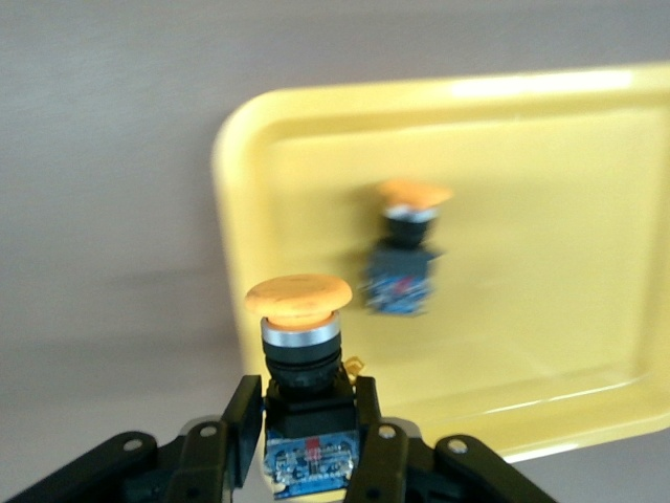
Operator: From the camera, how far is the yellow button located at (302,346)?
[a] 136 mm [b] 262 mm [c] 502 mm
Robot: a
Operator: Give me the range from the camera to the point at (403,267).
[a] 243 mm [b] 405 mm
Robot: a
Operator: The point at (628,255) and the point at (633,31): which of them is farther from the lens?
[a] the point at (628,255) [b] the point at (633,31)
Robot: a
Operator: How far into the scene is the point at (411,60), counting from the camera?
[a] 238 mm [b] 512 mm
Robot: a
Operator: Less than 500 mm from the camera: is that where the point at (194,362) is?
[a] Yes [b] No
Robot: a
Operator: Find the depth of the point at (369,287).
[a] 140 mm [b] 267 mm [c] 977 mm [d] 511 mm
Robot: b
